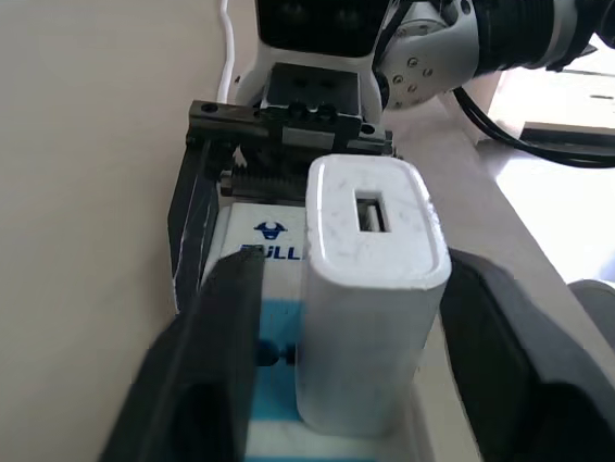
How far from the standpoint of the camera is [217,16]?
45.2cm

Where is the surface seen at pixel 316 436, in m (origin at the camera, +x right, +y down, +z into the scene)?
(0.002, 0.048, 0.100)

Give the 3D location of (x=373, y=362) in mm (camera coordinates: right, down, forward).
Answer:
(13, 26, 84)

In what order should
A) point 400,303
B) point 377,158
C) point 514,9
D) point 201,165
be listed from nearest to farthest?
point 400,303, point 377,158, point 201,165, point 514,9

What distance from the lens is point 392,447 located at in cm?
10.3

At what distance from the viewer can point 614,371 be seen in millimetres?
150

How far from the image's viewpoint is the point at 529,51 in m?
0.236

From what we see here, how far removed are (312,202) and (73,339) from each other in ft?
0.352

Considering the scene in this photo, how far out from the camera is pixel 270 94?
15.2cm

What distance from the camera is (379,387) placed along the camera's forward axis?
0.294 ft

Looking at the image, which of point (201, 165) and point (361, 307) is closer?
point (361, 307)

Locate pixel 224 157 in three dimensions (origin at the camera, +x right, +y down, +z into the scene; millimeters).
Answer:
(-31, -28, 159)

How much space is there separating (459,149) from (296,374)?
22.0cm

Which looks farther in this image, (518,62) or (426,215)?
(518,62)

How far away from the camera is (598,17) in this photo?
8.77 inches

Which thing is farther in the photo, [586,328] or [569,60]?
[569,60]

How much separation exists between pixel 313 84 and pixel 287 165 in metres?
0.031

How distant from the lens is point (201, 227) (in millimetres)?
136

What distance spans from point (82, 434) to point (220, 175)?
0.094 m

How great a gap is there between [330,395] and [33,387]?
0.319 feet

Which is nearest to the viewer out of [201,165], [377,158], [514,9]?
[377,158]

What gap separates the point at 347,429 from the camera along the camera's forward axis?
0.099 m

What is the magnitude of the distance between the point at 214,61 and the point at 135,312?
260 millimetres
